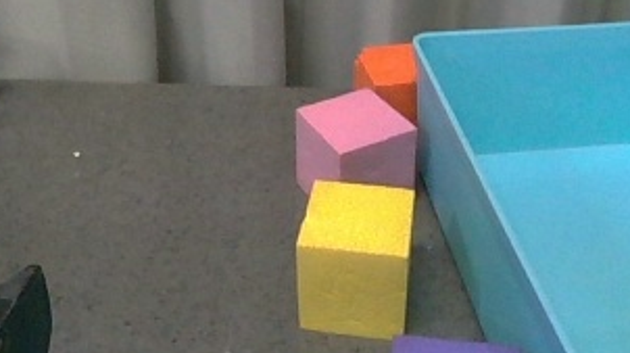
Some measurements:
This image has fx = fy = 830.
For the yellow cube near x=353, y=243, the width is 6 centimeters.
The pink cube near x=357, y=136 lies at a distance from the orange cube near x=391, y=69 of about 10 centimeters.
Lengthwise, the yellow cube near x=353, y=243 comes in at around 8 centimeters.
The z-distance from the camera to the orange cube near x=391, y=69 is 61 centimeters.
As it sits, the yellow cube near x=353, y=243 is 6 centimeters tall.
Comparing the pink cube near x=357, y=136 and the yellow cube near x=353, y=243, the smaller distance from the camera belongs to the yellow cube.
